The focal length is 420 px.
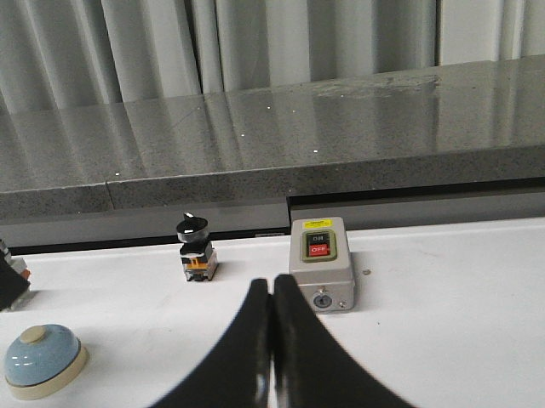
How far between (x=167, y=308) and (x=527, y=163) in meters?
0.420

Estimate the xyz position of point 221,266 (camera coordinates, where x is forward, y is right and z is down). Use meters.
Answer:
(0.493, -0.056, 0.085)

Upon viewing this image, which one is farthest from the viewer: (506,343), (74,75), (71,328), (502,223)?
(74,75)

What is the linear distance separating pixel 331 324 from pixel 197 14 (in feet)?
2.895

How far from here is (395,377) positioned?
1.049ft

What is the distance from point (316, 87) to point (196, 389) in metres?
0.982

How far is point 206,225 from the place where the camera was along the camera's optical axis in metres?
0.457

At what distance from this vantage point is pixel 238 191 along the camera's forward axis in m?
0.514

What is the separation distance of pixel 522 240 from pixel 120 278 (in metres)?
0.457

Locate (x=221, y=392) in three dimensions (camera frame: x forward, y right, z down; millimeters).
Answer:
(64, -7, 30)

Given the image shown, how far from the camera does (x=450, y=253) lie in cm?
45.8

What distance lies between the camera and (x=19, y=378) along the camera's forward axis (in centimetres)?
34.1

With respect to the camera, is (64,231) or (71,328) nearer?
(71,328)

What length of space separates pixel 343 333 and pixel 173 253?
0.254 meters

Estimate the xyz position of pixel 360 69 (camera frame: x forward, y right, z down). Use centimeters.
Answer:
(108.1, 23.3, -32.1)

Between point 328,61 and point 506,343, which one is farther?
point 328,61

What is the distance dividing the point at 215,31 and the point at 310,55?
0.793 feet

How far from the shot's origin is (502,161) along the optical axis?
46.8cm

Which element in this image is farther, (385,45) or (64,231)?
(385,45)

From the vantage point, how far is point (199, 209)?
53.6 centimetres

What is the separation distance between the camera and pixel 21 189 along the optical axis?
0.540 metres

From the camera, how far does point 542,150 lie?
46.0 cm

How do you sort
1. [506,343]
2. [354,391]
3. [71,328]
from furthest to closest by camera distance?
[71,328] > [506,343] > [354,391]
